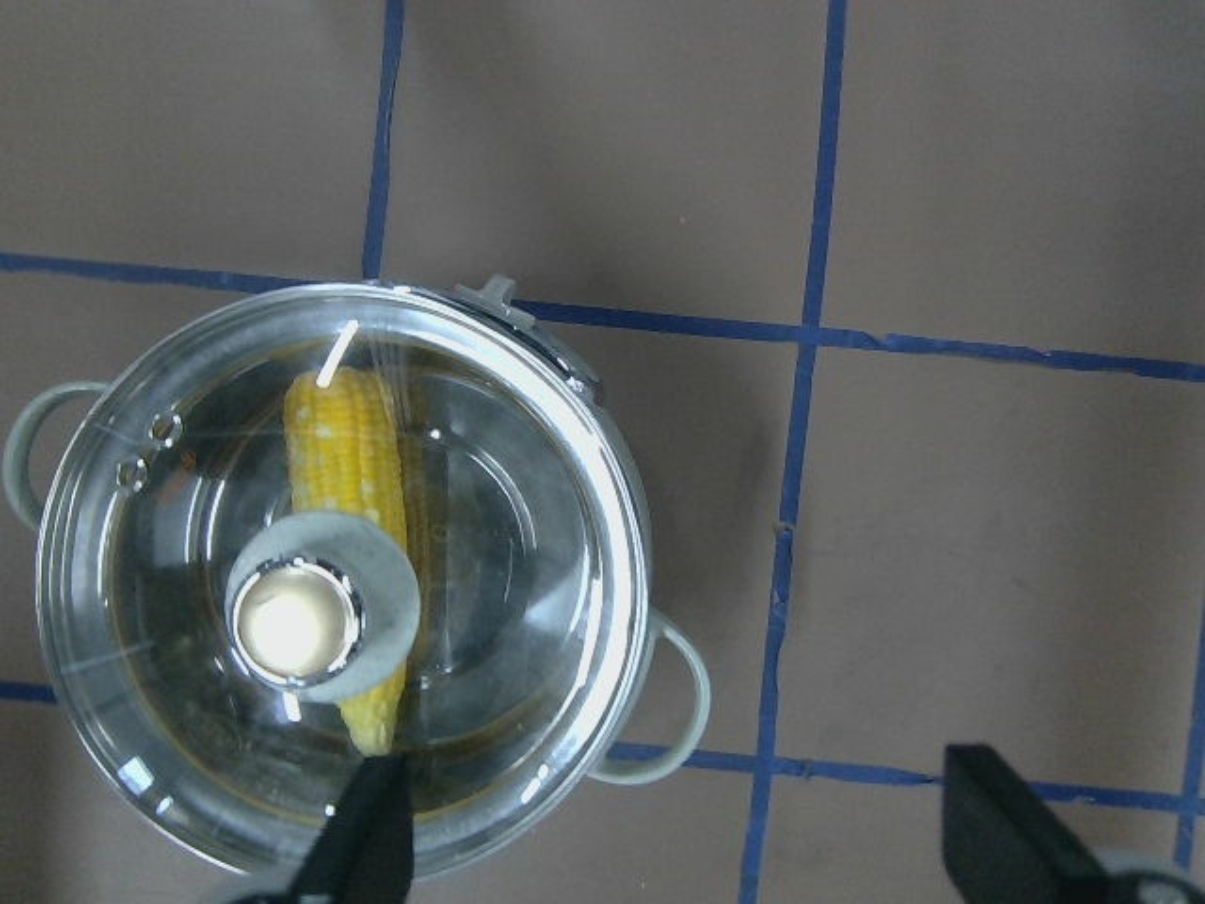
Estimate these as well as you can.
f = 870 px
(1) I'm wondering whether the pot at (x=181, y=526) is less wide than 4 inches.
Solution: No.
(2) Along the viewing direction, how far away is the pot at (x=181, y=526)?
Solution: Estimated at 15.0 inches.
